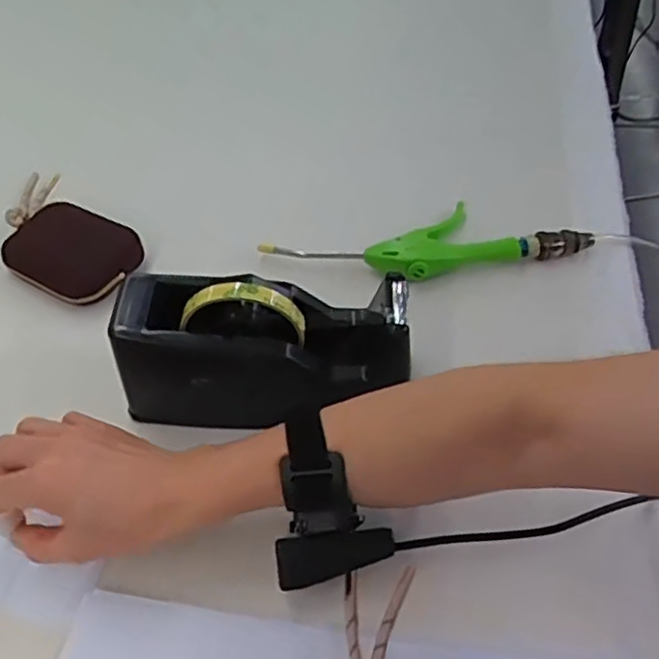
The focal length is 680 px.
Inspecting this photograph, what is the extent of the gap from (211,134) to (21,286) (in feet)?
2.341

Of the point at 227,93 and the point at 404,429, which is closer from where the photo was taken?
the point at 404,429

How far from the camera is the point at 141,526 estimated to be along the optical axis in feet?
1.231

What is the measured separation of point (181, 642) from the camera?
1.278 feet

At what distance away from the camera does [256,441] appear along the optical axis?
0.398m

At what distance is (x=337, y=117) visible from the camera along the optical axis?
3.343ft

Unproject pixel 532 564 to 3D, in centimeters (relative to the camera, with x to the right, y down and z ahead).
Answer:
(12.2, 14.1, 40.6)

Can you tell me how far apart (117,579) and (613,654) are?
29.5 centimetres

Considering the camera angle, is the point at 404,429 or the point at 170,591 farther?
the point at 170,591

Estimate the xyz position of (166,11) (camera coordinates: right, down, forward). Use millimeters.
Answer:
(-304, -594, 1269)

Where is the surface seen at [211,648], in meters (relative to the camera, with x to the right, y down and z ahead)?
(-0.068, 0.184, 0.390)

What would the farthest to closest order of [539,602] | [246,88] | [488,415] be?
1. [246,88]
2. [539,602]
3. [488,415]

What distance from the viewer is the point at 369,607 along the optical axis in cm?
40.4

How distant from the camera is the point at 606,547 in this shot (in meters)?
0.408

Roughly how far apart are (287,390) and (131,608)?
0.161 meters

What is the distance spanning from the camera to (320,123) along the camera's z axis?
1.059 m

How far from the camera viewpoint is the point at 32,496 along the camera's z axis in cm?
37.6

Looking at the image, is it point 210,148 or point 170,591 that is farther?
point 210,148

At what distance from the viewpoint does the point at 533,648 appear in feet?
1.263

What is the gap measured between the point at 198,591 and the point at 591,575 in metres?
0.237

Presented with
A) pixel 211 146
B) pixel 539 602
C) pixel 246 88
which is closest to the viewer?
pixel 539 602

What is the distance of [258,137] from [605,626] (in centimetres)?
97.1

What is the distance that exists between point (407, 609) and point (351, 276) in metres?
0.276
